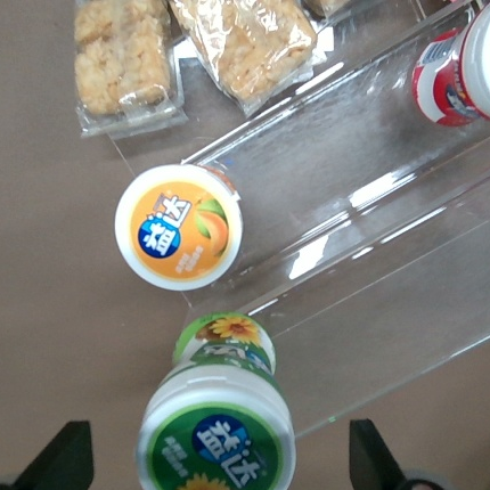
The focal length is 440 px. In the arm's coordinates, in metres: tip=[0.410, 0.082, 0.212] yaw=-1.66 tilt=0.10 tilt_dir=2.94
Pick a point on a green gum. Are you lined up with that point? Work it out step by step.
Green gum: at (217, 454)
Where the gripper would land: (224, 425)
Gap right in the picture ≈ -0.002 m
Gap up in the picture ≈ -0.003 m
Picture right, in the arm's axes = (cos(yaw), sin(yaw)) = (cos(-1.66), sin(-1.66)) = (-0.089, -0.996)
Picture up, in the arm's axes = (-sin(yaw), cos(yaw)) = (0.996, -0.089)
Move = gap right × picture right + gap up × picture up = -0.002 × (-0.089, -0.996) + (-0.003) × (0.996, -0.089) = (-0.003, 0.002) m
Target = tip + move = (0.410, 0.082) + (-0.003, 0.002) = (0.407, 0.084) m
Distance to move = √((-0.003)² + 0.002²) = 0.004 m
Lined up (within 0.02 m)? 0.004 < 0.02, so yes
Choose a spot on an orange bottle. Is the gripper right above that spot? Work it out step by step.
Orange bottle: at (180, 226)
Where the gripper would land: (224, 425)
Gap right in the picture ≈ -0.020 m
Gap up in the picture ≈ 0.065 m
Picture right, in the arm's axes = (cos(yaw), sin(yaw)) = (cos(-1.66), sin(-1.66)) = (-0.089, -0.996)
Picture up, in the arm's axes = (-sin(yaw), cos(yaw)) = (0.996, -0.089)
Move = gap right × picture right + gap up × picture up = -0.020 × (-0.089, -0.996) + 0.065 × (0.996, -0.089) = (0.067, 0.014) m
Target = tip + move = (0.410, 0.082) + (0.067, 0.014) = (0.477, 0.096) m
Distance to move = √(0.067² + 0.014²) = 0.068 m
Lined up (within 0.02 m)? 0.068 ≥ 0.02, so no
